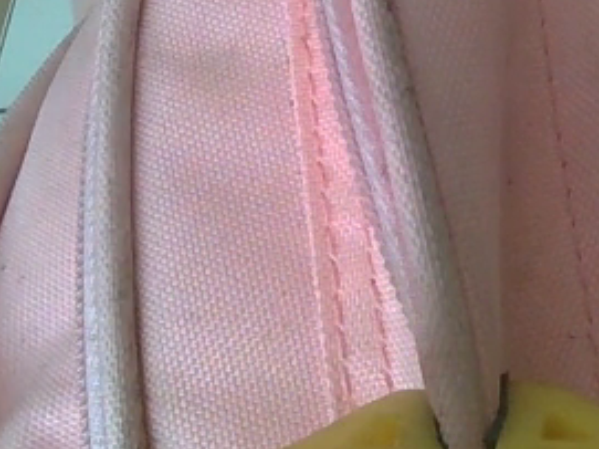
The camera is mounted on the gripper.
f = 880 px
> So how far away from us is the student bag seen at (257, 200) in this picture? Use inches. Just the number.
4.6
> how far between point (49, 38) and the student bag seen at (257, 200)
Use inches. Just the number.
23.5
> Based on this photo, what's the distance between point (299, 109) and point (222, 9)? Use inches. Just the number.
0.9
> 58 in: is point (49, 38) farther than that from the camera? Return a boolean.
false
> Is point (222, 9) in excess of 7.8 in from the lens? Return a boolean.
false
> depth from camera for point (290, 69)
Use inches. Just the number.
4.6
